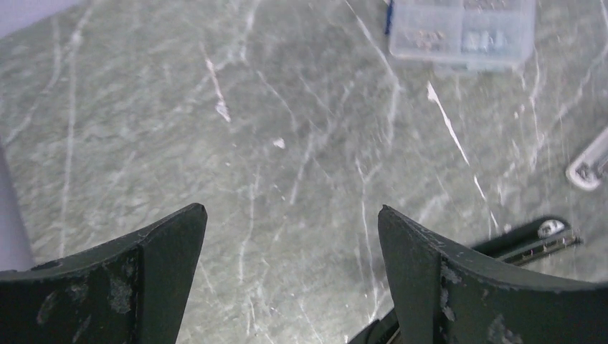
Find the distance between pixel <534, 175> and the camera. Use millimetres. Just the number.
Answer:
325
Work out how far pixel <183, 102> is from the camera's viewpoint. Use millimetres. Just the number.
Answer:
367
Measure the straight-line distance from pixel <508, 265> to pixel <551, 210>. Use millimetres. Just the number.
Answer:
317
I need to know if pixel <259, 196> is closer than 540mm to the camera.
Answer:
Yes
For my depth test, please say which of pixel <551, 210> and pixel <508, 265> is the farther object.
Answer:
pixel <551, 210>
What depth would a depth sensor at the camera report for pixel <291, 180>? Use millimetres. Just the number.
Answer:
347
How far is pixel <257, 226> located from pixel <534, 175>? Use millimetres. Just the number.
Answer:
303
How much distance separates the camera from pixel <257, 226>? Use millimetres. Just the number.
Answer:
346
